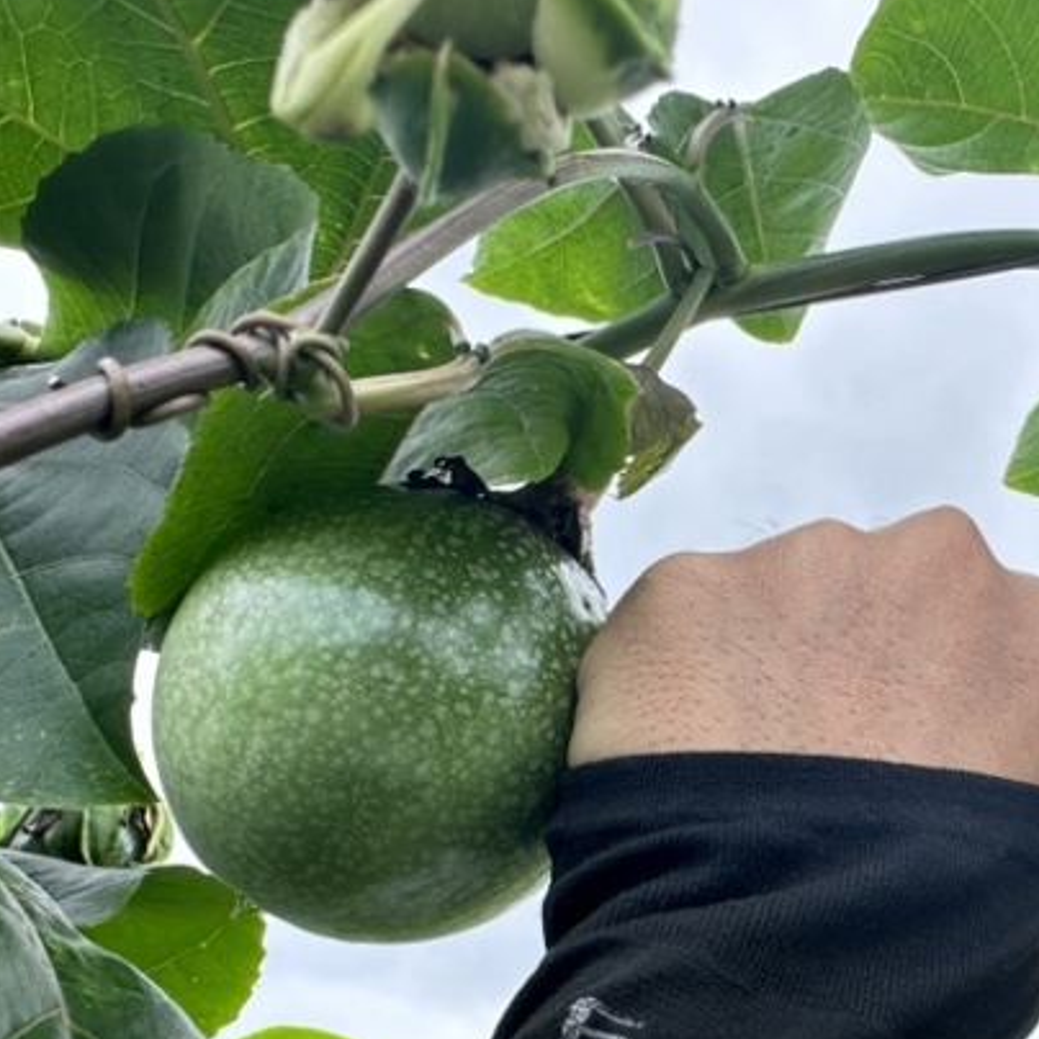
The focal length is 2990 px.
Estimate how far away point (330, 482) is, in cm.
50.5
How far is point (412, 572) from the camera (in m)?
0.494
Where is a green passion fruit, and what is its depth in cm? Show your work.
Location: (374, 711)
Edge pixels: (261, 906), (492, 505)
Span in the image = √((492 − 261)² + (906 − 505)²) = 463 px
Actual span ≈ 7.6 cm
Depth = focal length × actual span ÷ span in the image = 2990 × 7.6 ÷ 463 = 49.1 cm
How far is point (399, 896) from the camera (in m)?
0.498
